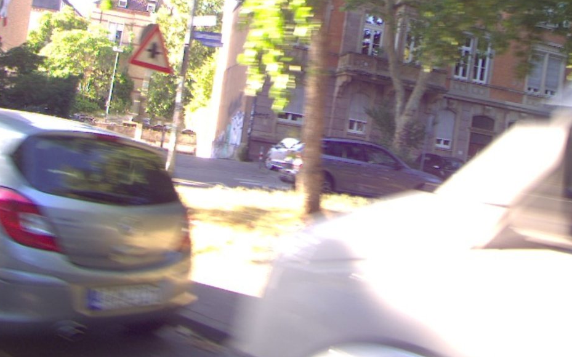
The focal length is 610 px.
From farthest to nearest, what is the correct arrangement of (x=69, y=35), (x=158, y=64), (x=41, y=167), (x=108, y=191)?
(x=69, y=35)
(x=158, y=64)
(x=108, y=191)
(x=41, y=167)

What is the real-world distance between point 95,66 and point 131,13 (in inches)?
494

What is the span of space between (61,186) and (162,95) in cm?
6776

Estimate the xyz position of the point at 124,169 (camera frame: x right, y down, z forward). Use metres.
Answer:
(-1.06, -0.06, 4.02)

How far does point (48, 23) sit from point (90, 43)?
1078 centimetres

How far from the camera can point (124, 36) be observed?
78.9 meters

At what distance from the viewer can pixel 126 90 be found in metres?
76.6

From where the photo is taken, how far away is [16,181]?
3565 mm

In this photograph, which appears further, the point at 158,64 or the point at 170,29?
the point at 170,29

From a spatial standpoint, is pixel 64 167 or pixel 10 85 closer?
pixel 64 167

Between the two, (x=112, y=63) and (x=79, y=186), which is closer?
(x=79, y=186)

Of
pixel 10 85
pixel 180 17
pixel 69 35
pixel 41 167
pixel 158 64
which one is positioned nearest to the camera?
pixel 41 167

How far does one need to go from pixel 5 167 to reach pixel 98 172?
1.74 feet

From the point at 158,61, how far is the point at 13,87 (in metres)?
12.7

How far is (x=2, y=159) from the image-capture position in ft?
12.2

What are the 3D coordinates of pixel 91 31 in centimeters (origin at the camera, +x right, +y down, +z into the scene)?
(-2307, -1697, 7210)

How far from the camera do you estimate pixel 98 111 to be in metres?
69.8

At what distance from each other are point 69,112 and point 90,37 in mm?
54552

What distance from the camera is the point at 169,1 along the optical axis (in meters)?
67.8

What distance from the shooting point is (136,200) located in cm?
402

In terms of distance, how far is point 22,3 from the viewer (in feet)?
118

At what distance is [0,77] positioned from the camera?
20.5m

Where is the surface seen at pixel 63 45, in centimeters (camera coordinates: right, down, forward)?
(-2548, -1482, 6992)
